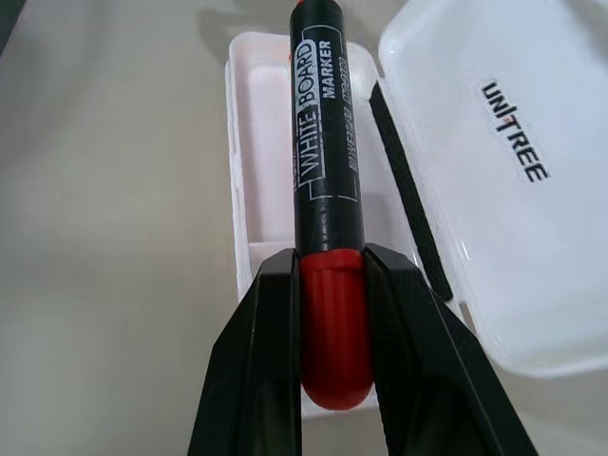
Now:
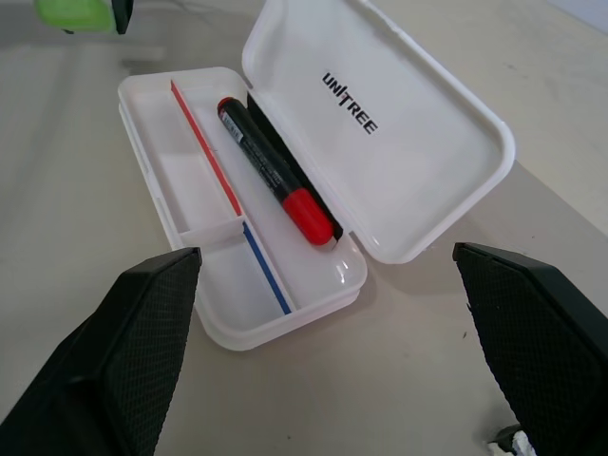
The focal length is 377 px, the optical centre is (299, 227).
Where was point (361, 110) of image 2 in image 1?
[529, 146]
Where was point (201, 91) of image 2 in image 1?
hidden
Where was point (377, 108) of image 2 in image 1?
[555, 149]
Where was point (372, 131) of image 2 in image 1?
[538, 180]
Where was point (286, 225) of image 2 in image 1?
hidden
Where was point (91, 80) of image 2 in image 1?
[207, 29]
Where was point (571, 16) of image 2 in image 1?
out of view
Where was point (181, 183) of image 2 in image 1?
[267, 175]
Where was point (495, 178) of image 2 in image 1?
out of view
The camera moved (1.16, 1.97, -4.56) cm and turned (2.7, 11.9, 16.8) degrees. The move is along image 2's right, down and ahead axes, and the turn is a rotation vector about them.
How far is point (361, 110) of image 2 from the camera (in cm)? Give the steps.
Same point in image 1: (529, 146)
Lens distortion: small
Corrected for the turn = (529, 146) rotated by (-2.7, -11.9, -16.8) degrees = (405, 125)
Shift in x = 405 - 361 = 44 px
Pixels from centre = 405 - 299 = 106 px
Depth = (focal length * move right - pixels from centre * move ahead) / shift = (377 * 1.16 - 106 * (-4.56)) / 44 = (437.32 - (-483.36)) / 44 = 920.68 / 44 = 20.9 cm
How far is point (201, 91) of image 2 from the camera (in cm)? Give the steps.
Same point in image 1: hidden, so can't triangulate
Estimated depth ~ 26.8 cm
